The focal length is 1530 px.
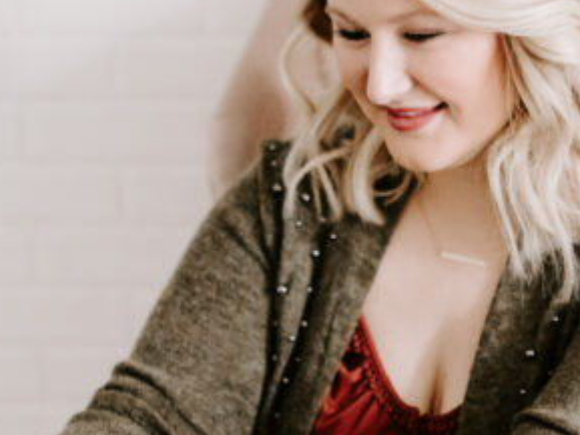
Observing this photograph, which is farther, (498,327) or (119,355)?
(119,355)

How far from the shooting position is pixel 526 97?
126 cm

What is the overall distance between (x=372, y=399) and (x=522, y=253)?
0.59 feet

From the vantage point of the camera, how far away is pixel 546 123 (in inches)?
49.5

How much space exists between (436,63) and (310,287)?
0.25 metres

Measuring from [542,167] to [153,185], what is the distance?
797mm

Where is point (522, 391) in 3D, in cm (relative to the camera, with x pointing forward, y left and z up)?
(123, -19, -14)

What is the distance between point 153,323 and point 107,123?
66cm

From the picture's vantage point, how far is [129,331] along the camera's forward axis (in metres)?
2.01

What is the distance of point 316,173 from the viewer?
1360 mm

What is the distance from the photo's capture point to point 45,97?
1.94m

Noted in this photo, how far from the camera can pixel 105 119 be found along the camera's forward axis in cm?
194

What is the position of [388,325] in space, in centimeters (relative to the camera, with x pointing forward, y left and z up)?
(132, -8, -9)

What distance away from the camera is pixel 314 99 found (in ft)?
5.02

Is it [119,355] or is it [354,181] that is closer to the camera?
[354,181]

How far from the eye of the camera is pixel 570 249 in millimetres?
1230

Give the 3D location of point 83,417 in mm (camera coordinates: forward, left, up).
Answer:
(1246, 164, -161)

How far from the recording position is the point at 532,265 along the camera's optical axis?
1.25 m

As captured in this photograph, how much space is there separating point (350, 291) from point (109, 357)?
774 mm

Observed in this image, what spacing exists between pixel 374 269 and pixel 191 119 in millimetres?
639
